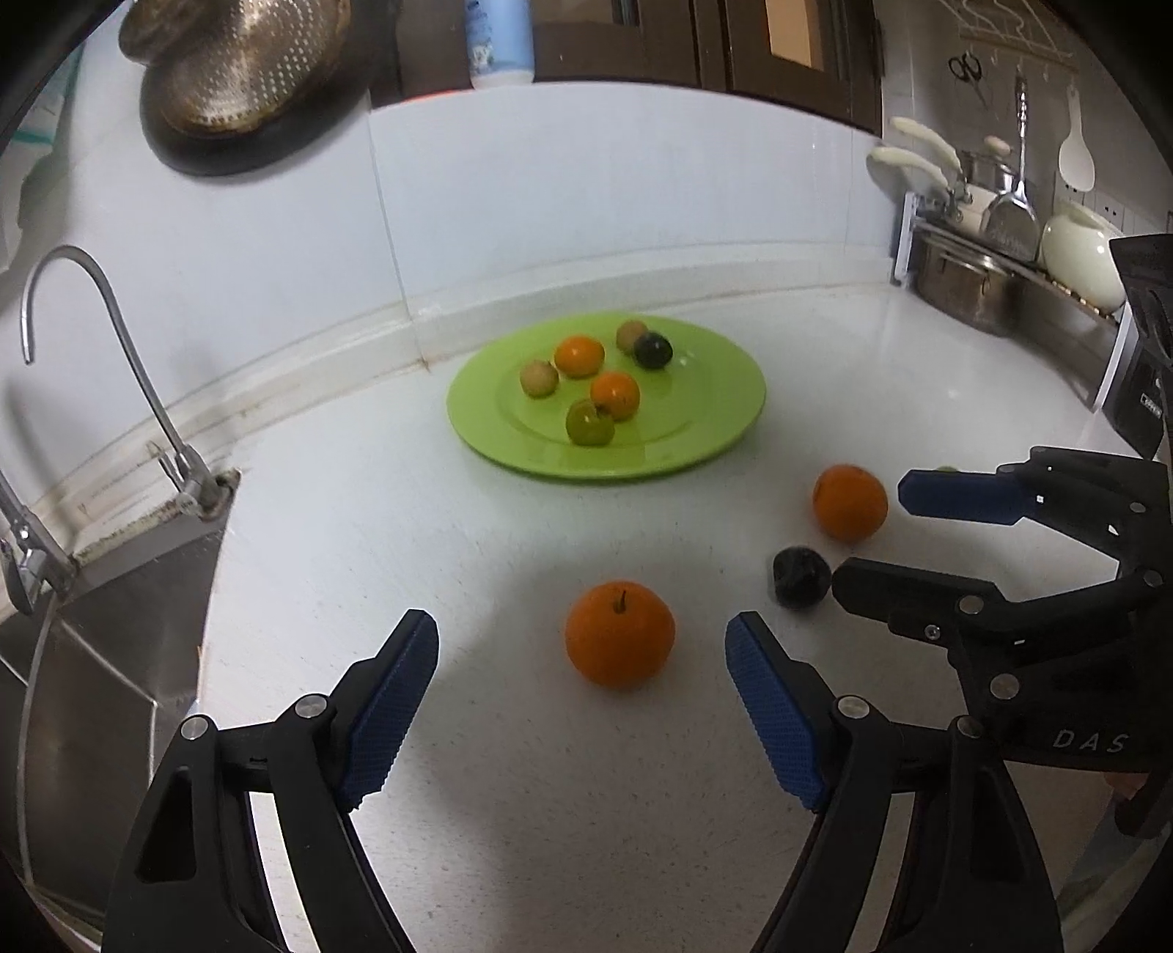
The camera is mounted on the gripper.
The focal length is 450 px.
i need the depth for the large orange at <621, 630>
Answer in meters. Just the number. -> 0.147
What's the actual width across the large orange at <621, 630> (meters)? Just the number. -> 0.039
